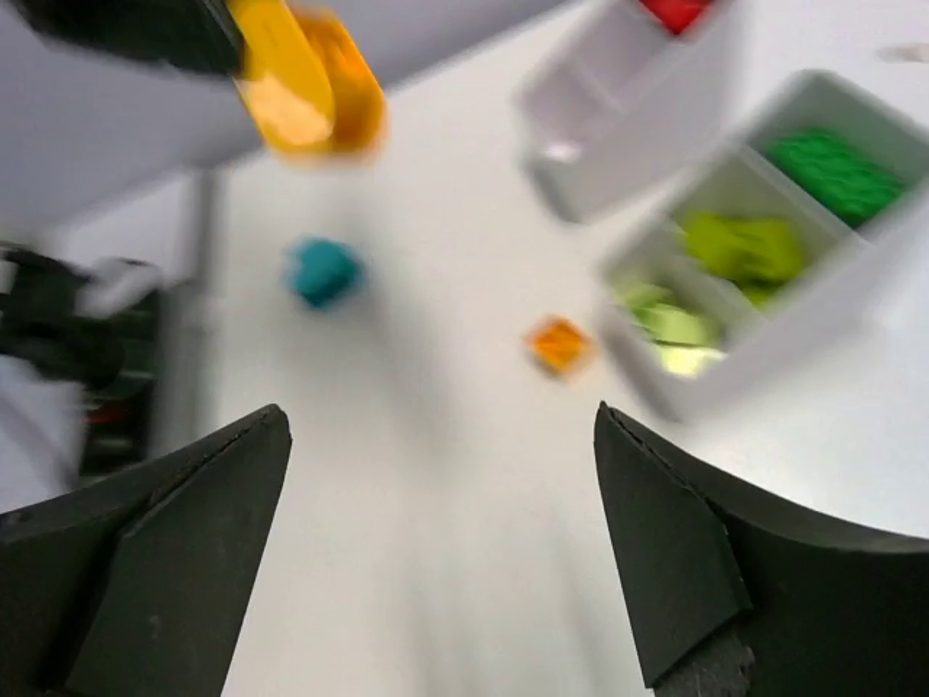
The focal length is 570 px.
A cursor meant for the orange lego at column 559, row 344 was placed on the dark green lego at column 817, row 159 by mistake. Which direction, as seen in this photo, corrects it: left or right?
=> left
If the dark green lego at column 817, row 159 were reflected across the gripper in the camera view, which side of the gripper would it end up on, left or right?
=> left
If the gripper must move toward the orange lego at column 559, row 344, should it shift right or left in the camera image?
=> right
